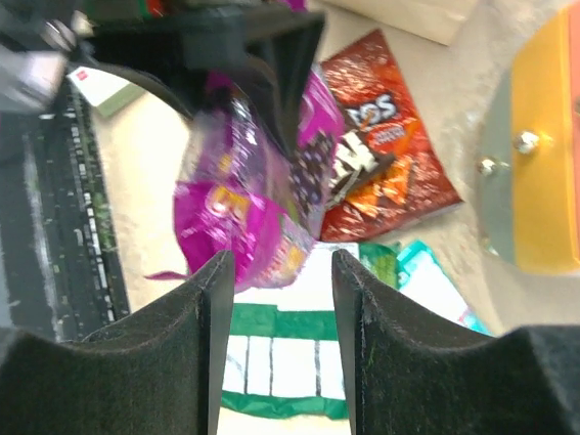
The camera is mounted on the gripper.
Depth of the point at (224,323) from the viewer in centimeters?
Roughly 12 cm
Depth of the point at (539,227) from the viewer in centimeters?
Roughly 34 cm
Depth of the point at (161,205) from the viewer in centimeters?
Roughly 48 cm
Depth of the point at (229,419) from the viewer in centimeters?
Roughly 43 cm
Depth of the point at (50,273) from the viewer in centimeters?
Roughly 46 cm
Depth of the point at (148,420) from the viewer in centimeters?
Roughly 6 cm
